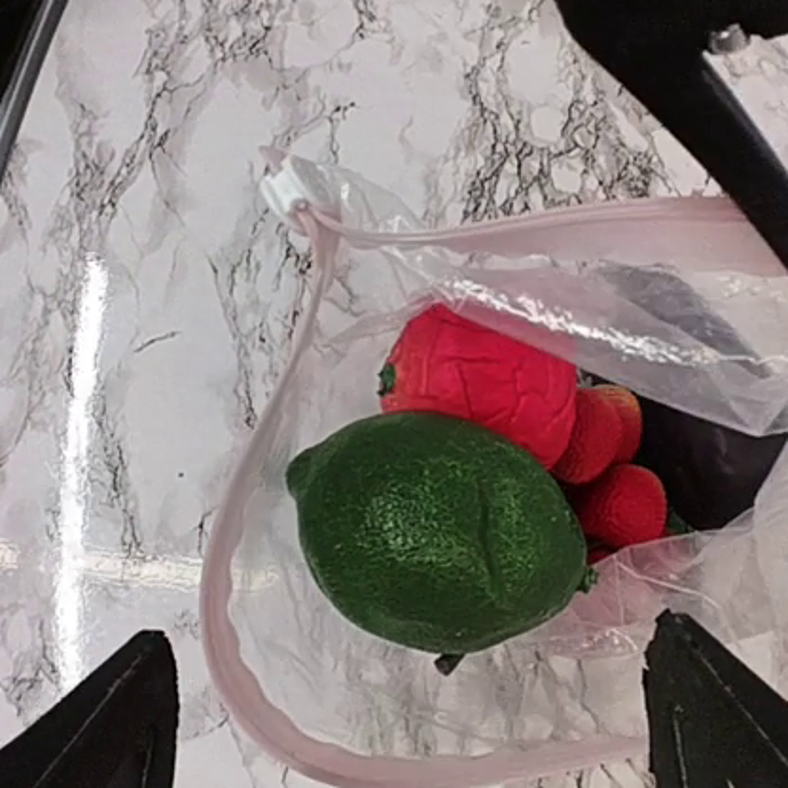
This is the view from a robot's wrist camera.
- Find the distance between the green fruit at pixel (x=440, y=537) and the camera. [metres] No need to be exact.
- Estimated at 0.15 metres.
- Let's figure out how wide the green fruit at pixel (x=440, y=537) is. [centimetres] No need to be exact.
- About 7 centimetres, judging by the image.
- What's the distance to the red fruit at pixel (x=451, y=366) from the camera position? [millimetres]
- 202 millimetres.
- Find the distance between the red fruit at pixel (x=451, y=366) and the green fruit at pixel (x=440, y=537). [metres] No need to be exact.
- 0.06 metres or so.
